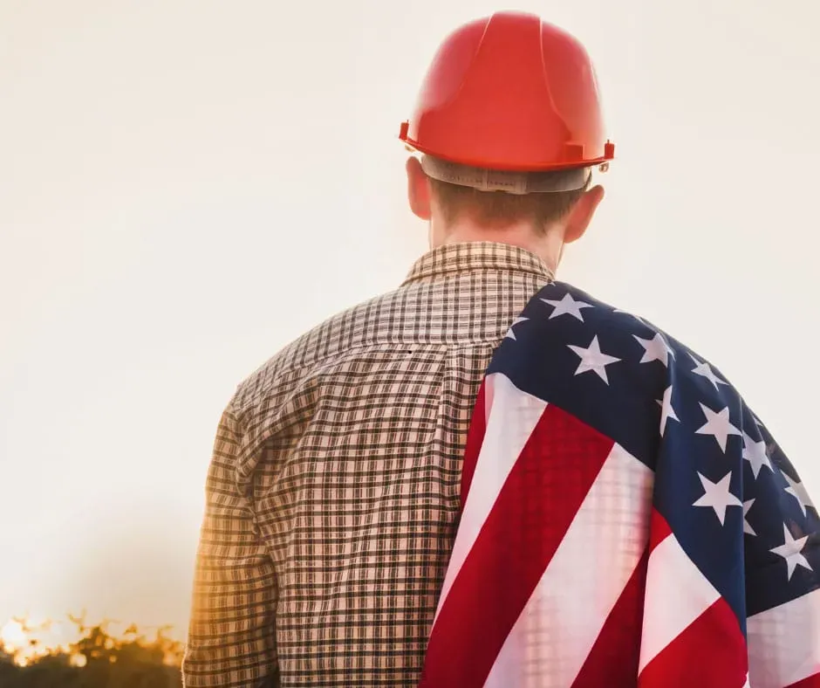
With the gripper opened to 0.3 m, will the red hard hat fit between the fingers?
Yep
Okay, the red hard hat versus the white star at column 666, row 409: which one's closer to the camera?
The white star
